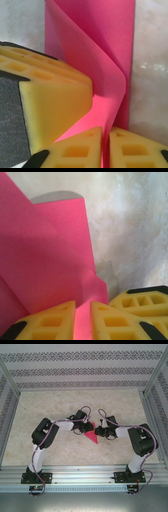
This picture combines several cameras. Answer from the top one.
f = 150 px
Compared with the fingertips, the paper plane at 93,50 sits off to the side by 0.8 cm left.
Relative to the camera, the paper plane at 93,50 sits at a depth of 9.8 cm.
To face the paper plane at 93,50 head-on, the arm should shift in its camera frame up.
